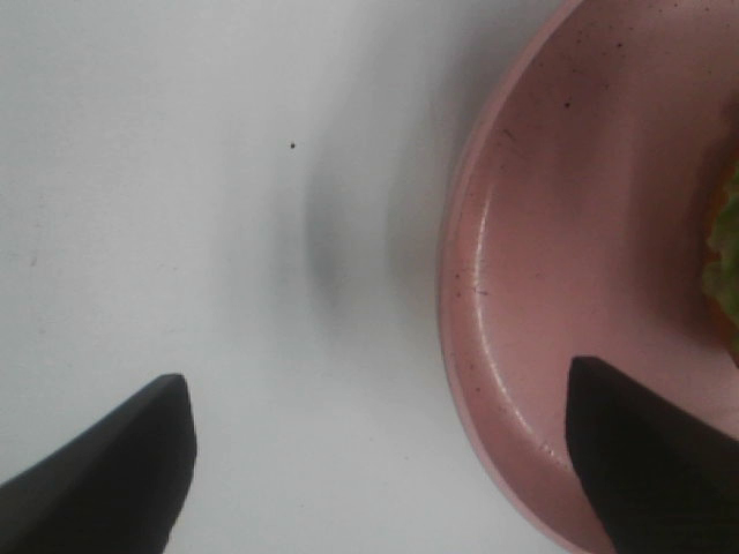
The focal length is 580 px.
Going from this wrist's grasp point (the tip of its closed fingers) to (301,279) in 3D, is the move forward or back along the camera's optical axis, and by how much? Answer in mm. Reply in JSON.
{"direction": "forward", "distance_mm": 67}

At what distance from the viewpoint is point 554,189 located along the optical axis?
0.190m

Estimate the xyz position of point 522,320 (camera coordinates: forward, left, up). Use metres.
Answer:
(0.197, -0.052, -0.022)

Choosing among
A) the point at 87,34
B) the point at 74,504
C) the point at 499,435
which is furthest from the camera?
the point at 499,435

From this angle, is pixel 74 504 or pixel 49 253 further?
pixel 49 253

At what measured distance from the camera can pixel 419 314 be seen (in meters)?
0.194

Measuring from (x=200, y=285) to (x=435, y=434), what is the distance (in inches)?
3.74

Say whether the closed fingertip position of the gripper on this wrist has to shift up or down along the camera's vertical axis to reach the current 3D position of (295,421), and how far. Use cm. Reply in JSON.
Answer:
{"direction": "down", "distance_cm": 2.5}

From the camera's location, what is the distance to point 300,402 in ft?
0.640

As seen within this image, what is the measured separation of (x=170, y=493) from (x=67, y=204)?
10.7 centimetres

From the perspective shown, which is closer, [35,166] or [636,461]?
[636,461]

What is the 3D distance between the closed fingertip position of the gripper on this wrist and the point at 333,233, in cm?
7.7

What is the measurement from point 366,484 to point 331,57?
14.3 centimetres

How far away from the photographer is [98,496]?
8.2cm

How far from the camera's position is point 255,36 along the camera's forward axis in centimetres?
17.3

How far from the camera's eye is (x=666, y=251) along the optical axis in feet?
0.648

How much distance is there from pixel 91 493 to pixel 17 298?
0.124 meters

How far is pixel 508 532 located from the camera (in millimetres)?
212

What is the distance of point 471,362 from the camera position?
19.8cm

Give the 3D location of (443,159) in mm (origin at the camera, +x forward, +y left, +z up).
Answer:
(185, -24, 31)

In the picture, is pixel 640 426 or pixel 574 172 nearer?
pixel 640 426

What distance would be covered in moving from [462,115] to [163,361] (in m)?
0.124

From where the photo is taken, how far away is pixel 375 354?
0.195 metres

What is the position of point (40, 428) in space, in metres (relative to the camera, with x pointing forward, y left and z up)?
(0.188, 0.106, -0.056)

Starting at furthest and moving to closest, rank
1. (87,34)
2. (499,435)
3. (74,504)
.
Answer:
(499,435) > (87,34) > (74,504)

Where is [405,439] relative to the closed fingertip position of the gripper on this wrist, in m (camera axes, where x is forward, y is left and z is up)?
(0.081, -0.012, -0.032)

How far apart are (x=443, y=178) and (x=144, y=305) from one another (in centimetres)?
10.4
